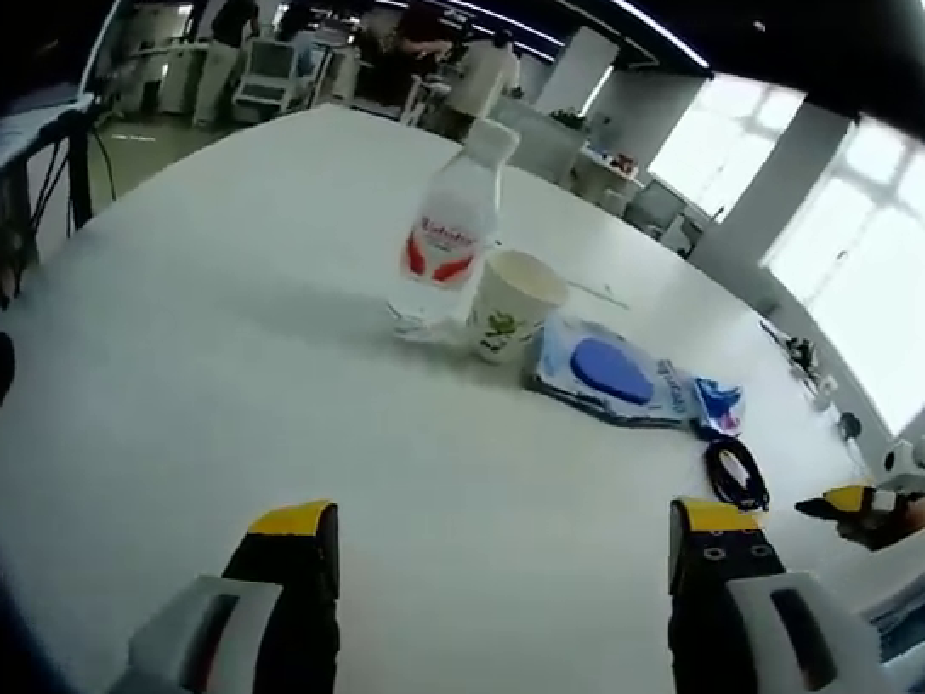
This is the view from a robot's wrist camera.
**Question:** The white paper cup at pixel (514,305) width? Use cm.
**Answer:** It's about 5.8 cm across.

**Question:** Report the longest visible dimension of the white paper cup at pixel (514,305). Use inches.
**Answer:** That's around 3.9 in.

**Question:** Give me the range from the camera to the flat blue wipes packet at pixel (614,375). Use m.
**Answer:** 0.368 m from the camera.

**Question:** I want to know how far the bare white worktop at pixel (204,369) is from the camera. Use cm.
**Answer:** 17.9 cm, roughly.

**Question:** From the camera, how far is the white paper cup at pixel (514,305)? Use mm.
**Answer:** 269 mm from the camera.

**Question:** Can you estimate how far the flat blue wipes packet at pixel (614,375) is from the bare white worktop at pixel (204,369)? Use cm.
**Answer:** roughly 37.0 cm

